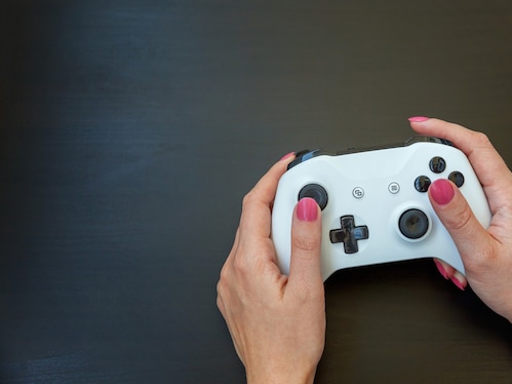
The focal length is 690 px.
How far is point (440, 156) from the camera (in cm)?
48.9
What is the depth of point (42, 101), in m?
0.550
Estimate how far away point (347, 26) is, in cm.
57.5
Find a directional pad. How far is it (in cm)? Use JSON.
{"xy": [349, 234], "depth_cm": 48.1}
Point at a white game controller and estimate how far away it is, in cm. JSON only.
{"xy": [377, 202], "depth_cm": 48.5}
